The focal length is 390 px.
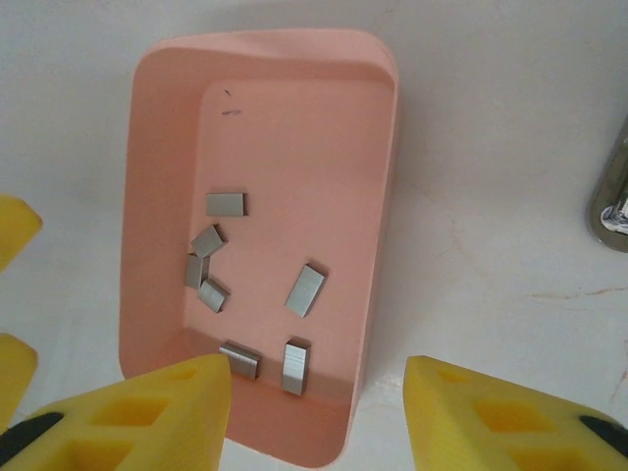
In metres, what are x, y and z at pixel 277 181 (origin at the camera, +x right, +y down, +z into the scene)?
(-0.019, -0.029, 0.207)

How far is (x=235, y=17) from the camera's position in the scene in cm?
21.0

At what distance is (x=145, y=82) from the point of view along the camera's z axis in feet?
0.614

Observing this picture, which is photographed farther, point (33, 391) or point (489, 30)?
point (33, 391)

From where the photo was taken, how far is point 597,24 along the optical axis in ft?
0.484

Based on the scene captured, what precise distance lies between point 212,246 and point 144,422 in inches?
6.22

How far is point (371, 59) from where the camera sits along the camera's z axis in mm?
166

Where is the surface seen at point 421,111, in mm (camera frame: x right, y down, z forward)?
(50, -57, 175)

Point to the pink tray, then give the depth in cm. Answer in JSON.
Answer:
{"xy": [383, 195], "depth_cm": 15.3}

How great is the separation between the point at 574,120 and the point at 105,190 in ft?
0.879

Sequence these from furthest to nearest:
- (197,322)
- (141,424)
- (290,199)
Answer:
(197,322) → (290,199) → (141,424)

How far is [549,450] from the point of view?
5.7 cm

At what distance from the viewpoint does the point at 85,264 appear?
0.273m

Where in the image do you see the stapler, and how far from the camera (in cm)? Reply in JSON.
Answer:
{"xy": [613, 201], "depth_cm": 14.1}

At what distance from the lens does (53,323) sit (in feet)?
0.962

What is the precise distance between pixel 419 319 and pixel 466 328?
0.069ft

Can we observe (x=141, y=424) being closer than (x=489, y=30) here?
Yes

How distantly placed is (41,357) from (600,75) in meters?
0.394

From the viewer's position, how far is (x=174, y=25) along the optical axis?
8.93 inches
